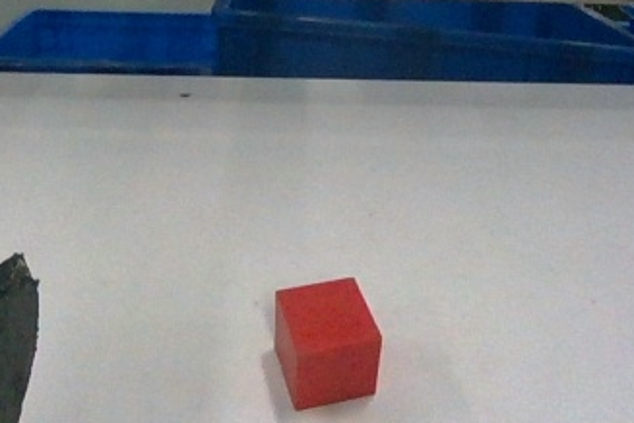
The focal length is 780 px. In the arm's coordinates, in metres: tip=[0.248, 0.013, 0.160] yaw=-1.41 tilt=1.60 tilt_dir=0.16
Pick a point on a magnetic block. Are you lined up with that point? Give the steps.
Magnetic block: pixel (330, 344)
Where the gripper would land if lowered straight down: below the image
Offset right in the image ≈ 0.006 m
Offset up in the image ≈ 0.144 m
Image right, in the arm's axes = (cos(yaw), sin(yaw)) = (cos(-1.41), sin(-1.41)) = (0.160, -0.987)
Image up, in the arm's axes = (-sin(yaw), cos(yaw)) = (0.987, 0.160)
Move = offset right * image right + offset up * image up = 0.006 * (0.160, -0.987) + 0.144 * (0.987, 0.160) = (0.143, 0.017) m
Goal = tip + move = (0.248, 0.013) + (0.143, 0.017) = (0.391, 0.030) m
Length of the move = sqrt(0.143^2 + 0.017^2) = 0.144 m
Lined up (within 0.02 m)? 0.144 >= 0.02, so no
